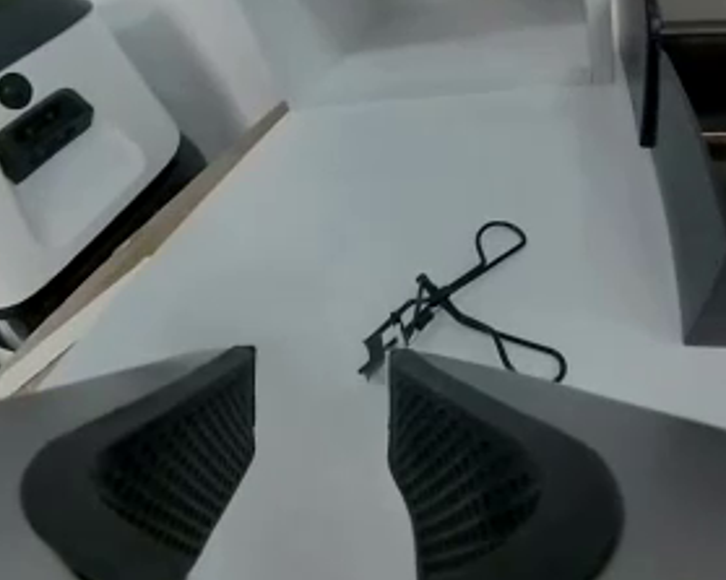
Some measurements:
[INFO] foreground pick, the spot at (261, 516) vs the spot at (297, 295): the spot at (261, 516)
[INFO] the spot at (87, 42) vs the spot at (339, 118) nearer: the spot at (339, 118)
[INFO] sensor-to-spot at (441, 316) distance: 0.179 m
[INFO] viewer distance to the spot at (448, 152): 0.245 m
